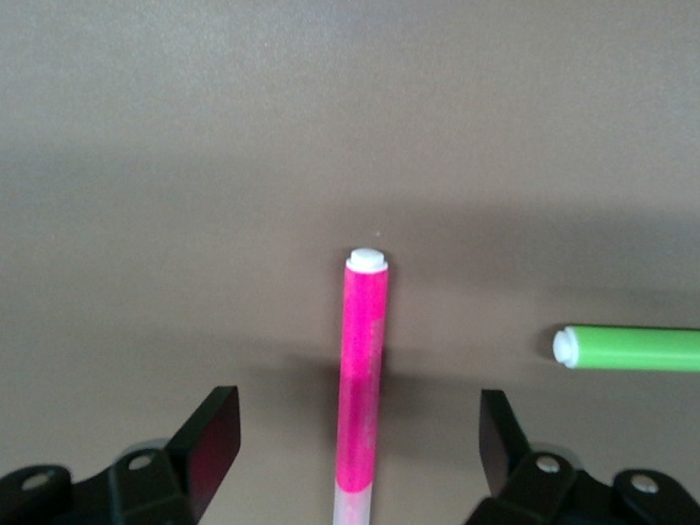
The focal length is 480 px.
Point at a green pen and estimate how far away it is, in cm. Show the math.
Location: (581, 347)
Opposite edges: (668, 369), (669, 329)
Apparent span = √((669 − 668)² + (369 − 329)²) = 40 px
Physical span ≈ 1.5 cm
Depth = focal length × physical span ÷ apparent span = 480 × 1.5 ÷ 40 = 18.0 cm
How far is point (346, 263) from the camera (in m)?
0.179
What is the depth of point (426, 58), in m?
0.164
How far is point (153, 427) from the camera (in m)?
0.197
